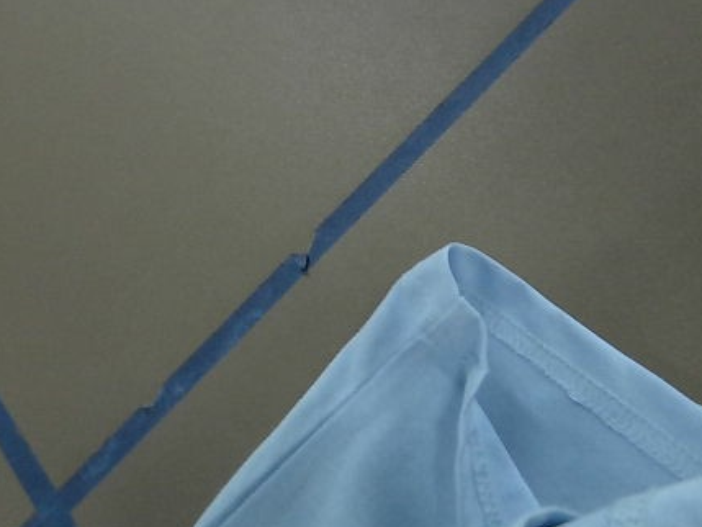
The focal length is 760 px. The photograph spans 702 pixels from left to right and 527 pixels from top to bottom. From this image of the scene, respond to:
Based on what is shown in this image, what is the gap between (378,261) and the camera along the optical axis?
269 mm

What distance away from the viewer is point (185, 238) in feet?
0.991

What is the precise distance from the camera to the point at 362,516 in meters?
0.226

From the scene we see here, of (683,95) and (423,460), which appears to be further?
(683,95)

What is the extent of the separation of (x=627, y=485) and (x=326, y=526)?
8.9 cm

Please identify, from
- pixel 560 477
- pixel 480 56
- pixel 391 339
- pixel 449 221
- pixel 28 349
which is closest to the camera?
pixel 560 477

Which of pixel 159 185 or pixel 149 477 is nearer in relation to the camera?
pixel 149 477

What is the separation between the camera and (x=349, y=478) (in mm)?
230

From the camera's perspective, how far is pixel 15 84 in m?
0.371

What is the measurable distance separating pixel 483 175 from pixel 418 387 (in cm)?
8.2

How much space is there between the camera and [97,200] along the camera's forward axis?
0.326 meters

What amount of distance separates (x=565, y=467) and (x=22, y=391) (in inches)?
8.16

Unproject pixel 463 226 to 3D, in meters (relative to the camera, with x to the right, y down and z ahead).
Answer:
(0.039, -0.013, 0.262)

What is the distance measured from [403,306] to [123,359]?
11.6 cm

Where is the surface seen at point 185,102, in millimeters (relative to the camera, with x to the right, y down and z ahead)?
(-71, -70, 329)

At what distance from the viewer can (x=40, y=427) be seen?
0.960 ft

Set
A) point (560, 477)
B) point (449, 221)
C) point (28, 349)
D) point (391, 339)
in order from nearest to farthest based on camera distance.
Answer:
point (560, 477), point (391, 339), point (449, 221), point (28, 349)

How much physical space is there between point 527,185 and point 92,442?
0.182 metres

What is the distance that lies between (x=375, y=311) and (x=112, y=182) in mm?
145

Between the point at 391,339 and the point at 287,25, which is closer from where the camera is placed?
the point at 391,339

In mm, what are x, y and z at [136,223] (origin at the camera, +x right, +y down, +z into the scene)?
(-87, -16, 313)

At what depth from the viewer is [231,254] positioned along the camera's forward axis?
0.292m

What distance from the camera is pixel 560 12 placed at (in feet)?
0.922
